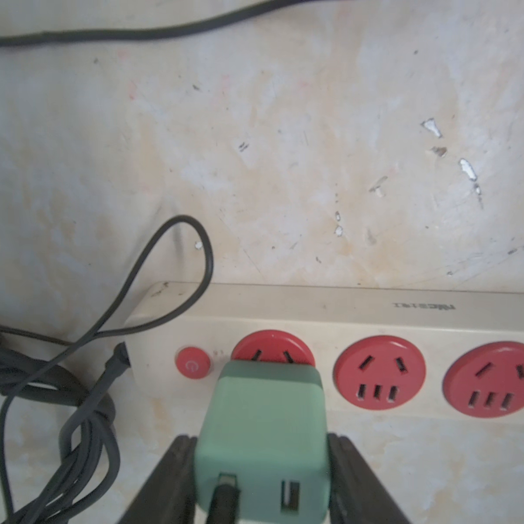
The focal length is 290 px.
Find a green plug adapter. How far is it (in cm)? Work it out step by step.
Location: (261, 442)
Edge pixels: (198, 437), (327, 446)
Apparent size = √((327 − 198)² + (446 − 437)²) = 129 px
Actual size ≈ 3.7 cm
Depth = focal length × actual size / apparent size = 290 × 3.7 / 129 = 8.3 cm
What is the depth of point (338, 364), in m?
0.12
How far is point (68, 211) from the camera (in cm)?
12.8
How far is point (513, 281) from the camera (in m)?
0.13
